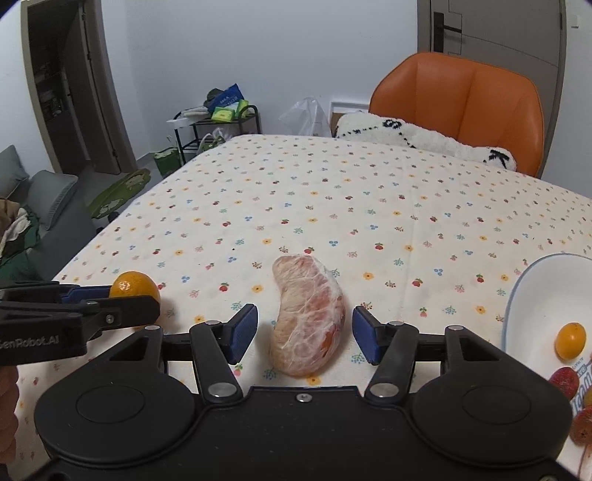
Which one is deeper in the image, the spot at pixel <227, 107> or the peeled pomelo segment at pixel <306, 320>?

The spot at pixel <227, 107>.

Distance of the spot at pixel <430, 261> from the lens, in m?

~0.201 m.

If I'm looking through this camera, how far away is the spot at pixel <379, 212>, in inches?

~10.0 in.

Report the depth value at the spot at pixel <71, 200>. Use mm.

~1013 mm.

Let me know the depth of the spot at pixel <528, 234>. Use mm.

~213 mm.

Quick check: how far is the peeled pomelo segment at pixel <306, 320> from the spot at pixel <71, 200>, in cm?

~148.8 cm.

